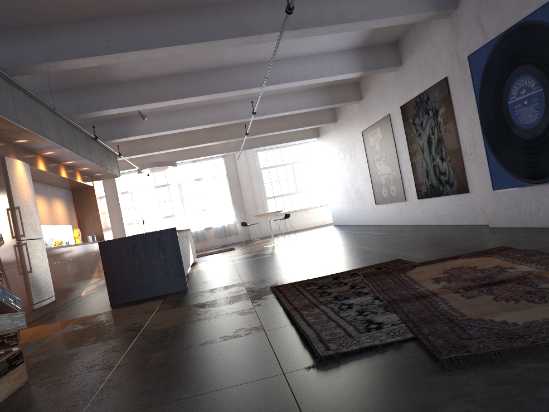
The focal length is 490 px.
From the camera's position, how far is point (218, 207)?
21209mm

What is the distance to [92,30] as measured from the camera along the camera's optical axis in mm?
6959

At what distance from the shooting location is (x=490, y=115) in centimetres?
720

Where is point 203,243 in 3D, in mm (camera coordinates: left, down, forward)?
(3000, 1614, 21133)

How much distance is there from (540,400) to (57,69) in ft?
23.8

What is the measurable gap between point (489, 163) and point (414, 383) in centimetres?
612

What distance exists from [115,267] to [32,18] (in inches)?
139

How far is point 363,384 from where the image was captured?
7.51 ft

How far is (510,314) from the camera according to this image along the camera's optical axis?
2.77 metres

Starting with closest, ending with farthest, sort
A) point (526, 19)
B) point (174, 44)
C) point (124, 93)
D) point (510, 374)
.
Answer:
point (510, 374), point (526, 19), point (174, 44), point (124, 93)

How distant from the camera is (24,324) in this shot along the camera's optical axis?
3959 mm

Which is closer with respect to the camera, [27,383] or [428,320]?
[428,320]

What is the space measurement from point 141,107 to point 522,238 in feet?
24.4

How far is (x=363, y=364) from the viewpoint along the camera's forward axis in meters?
2.57

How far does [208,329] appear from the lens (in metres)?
4.27

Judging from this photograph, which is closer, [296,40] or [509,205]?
[509,205]

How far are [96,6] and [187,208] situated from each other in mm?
14812

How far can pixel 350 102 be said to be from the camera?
13380mm

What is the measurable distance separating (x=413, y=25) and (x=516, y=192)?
4311 mm

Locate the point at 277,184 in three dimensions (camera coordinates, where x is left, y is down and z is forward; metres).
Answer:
(-0.15, -0.94, 21.89)

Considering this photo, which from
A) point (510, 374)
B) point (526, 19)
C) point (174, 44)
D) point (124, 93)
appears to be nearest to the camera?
point (510, 374)

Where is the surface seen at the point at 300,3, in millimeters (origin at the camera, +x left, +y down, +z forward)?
(-378, -2990, 7314)

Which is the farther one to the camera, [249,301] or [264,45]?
[264,45]
